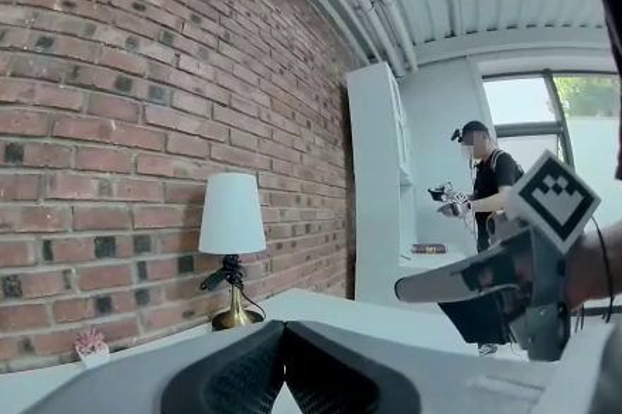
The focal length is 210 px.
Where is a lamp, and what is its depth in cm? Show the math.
Pixel: (231, 221)
Opposite edges: (200, 250), (260, 250)
Size in the image = 260 − 200 = 60 px
Physical size ≈ 13.1 cm
Depth = focal length × physical size / size in the image = 210 × 13.1 / 60 = 45.9 cm
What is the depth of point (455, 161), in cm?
172.4
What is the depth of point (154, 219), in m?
0.437
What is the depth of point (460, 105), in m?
1.643
